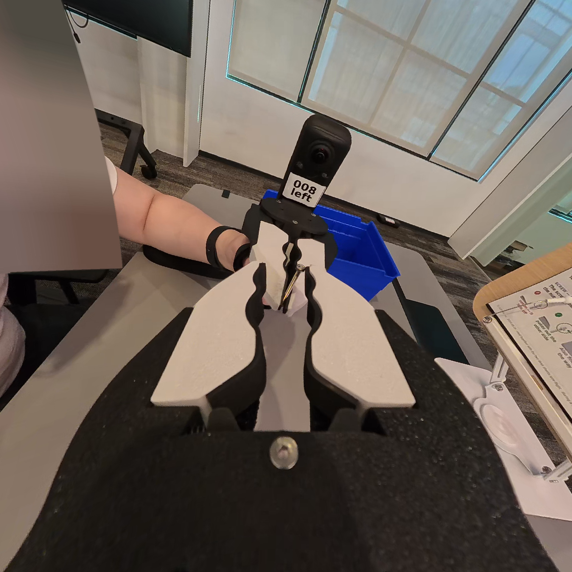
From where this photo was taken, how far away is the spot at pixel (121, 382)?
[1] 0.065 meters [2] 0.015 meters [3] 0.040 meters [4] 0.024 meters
[1] 0.065 meters
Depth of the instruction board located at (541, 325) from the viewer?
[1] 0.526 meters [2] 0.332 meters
[2] 0.332 meters
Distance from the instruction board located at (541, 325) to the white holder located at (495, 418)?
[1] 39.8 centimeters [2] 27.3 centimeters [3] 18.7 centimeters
[3] 18.7 centimeters
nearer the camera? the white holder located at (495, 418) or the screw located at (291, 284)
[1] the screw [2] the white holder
[1] the screw
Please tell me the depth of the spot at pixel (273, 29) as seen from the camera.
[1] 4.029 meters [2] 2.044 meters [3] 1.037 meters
[2] 2.044 meters
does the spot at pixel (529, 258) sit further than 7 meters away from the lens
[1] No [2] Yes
[1] No
